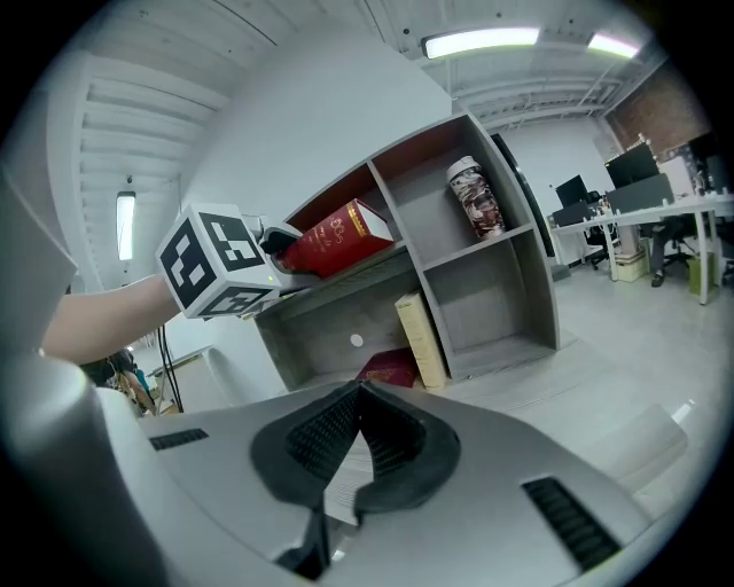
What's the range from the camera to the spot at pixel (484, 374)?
319 millimeters

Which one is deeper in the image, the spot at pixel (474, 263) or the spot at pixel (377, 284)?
the spot at pixel (377, 284)

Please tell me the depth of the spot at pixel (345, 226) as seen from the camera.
201 millimeters

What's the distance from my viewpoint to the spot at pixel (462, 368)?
376 millimeters

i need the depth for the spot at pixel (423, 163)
393 millimeters

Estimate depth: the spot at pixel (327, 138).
487 millimeters

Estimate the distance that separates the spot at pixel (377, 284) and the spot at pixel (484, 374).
370 millimeters

